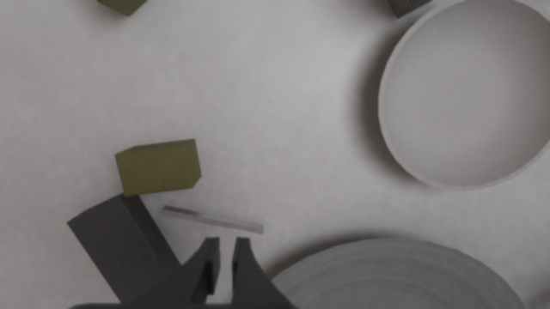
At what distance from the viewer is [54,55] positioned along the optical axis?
7.40 inches

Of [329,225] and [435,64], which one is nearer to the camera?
[435,64]

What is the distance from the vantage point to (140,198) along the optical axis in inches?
8.17

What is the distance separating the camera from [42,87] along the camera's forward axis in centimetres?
19.2

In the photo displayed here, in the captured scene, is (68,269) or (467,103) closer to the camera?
(467,103)

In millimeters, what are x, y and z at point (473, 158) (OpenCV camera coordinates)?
(129, 2, 195)

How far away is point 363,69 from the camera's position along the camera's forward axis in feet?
0.63

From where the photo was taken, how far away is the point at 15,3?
18.1cm

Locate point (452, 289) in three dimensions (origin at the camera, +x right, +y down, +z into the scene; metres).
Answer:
(0.126, 0.096, 0.215)

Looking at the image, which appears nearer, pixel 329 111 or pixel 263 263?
pixel 329 111

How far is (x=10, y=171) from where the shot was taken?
0.20 m

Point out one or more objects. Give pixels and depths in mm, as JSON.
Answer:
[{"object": "block", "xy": [159, 167], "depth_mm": 175}, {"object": "bowl", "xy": [469, 93], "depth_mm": 191}]

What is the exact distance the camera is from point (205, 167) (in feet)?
0.67

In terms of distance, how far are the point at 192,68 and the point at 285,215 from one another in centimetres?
11.6

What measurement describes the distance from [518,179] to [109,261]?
281 mm

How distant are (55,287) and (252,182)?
0.554ft

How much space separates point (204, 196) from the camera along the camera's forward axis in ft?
0.69

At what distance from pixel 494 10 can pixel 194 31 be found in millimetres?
173
